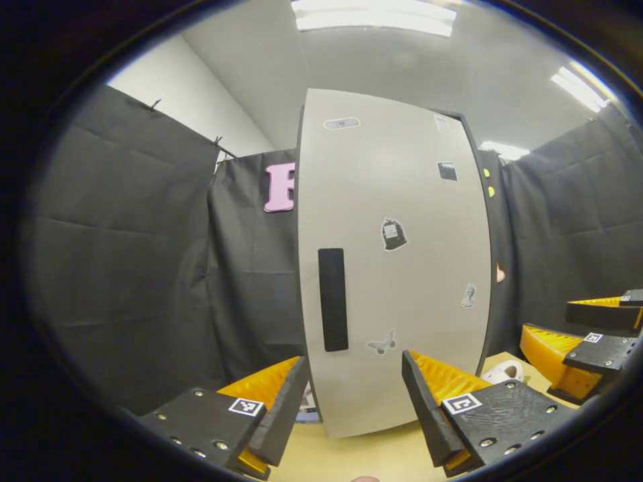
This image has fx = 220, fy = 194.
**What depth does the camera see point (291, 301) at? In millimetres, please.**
1036 mm

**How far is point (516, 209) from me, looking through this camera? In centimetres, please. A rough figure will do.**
88 cm

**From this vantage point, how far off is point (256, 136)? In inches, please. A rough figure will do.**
92 in

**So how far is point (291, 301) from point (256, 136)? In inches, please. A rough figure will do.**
93 in

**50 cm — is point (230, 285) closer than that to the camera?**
nope

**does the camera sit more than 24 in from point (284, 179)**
yep

